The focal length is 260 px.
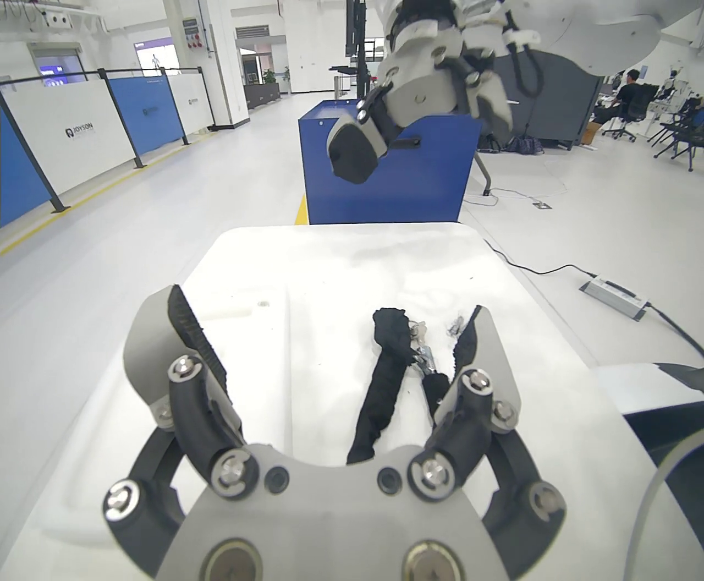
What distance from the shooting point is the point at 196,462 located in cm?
6.4

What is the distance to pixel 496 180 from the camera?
8.823ft

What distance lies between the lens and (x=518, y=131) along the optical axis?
11.599ft

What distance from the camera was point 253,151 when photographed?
3816 mm

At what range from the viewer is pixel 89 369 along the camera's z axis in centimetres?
105.6

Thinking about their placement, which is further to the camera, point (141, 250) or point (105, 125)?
point (105, 125)

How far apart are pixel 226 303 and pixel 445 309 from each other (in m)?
0.33

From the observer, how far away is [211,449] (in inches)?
2.60

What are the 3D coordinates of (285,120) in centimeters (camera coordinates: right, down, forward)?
(-109.0, -373.4, 550.0)

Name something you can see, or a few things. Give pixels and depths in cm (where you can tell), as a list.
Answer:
- lock (385, 374): 29.7 cm
- blue cabinet (385, 165)

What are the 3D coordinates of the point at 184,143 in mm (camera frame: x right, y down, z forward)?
(-2674, -2667, 4472)

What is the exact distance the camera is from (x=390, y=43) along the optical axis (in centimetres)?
23.8

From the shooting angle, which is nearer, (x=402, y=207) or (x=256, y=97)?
(x=402, y=207)

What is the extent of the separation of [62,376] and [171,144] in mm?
4807

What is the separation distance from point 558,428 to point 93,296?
78.19 inches

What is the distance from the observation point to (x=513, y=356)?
1.085ft

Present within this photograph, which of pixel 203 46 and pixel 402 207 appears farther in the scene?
pixel 203 46

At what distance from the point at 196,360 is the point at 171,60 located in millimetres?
6809
